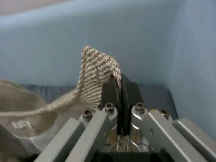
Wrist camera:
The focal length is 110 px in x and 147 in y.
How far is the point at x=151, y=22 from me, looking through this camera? Roughly 487 mm
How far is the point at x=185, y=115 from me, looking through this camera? Roughly 439 mm
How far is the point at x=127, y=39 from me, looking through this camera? Roughly 545 mm
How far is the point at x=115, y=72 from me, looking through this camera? Roughly 136 mm
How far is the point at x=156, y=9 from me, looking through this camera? Roughly 459 mm
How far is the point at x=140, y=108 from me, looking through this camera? Roughly 88 mm
